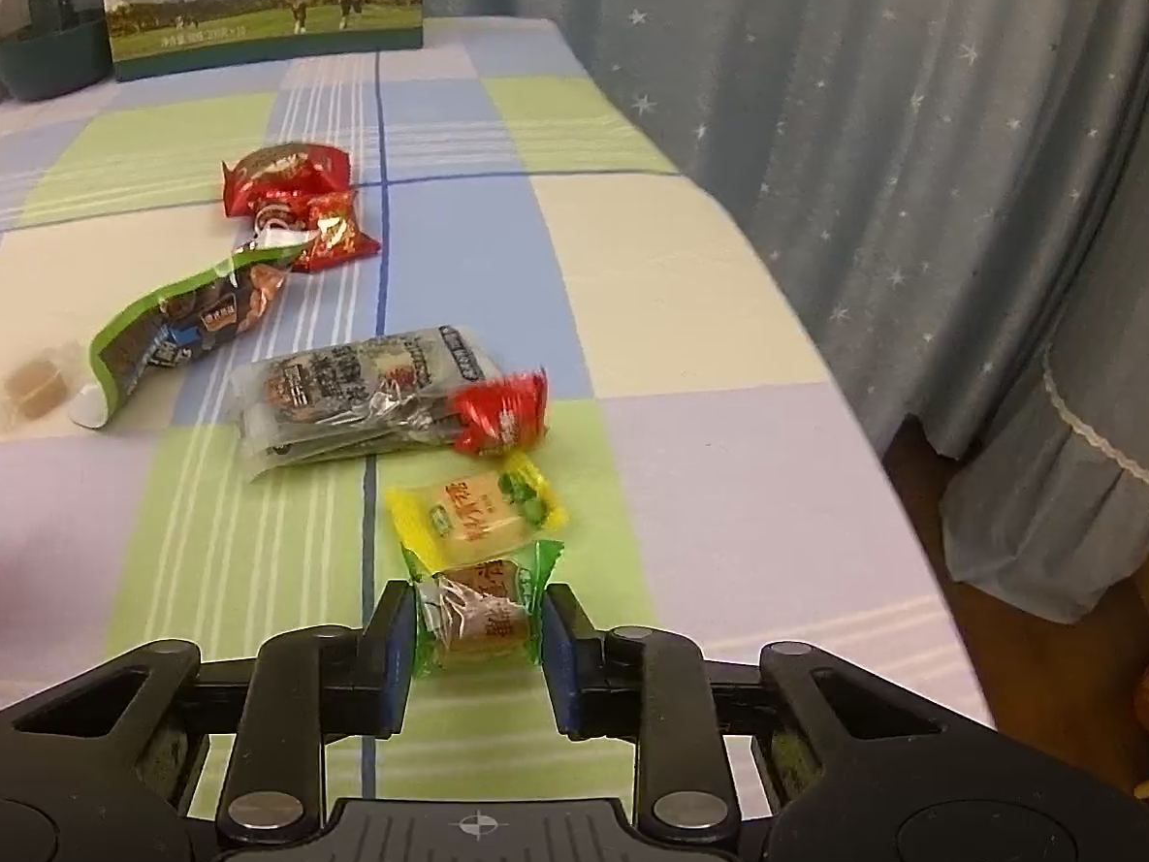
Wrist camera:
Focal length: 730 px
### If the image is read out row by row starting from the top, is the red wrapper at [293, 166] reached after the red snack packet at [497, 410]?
no

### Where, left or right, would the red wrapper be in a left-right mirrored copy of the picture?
right

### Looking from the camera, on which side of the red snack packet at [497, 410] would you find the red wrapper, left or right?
left

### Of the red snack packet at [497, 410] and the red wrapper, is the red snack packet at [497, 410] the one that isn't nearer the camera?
no

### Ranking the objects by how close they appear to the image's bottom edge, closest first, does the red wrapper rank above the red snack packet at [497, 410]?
no

